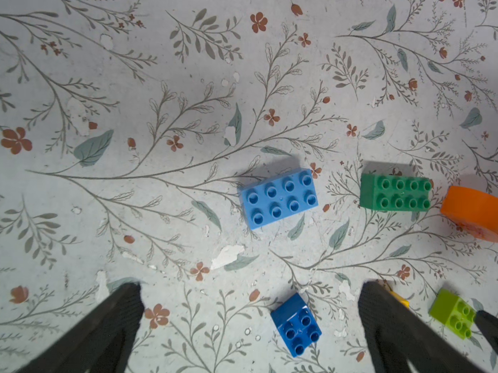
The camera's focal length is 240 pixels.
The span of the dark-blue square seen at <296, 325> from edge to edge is 3.2 centimeters.
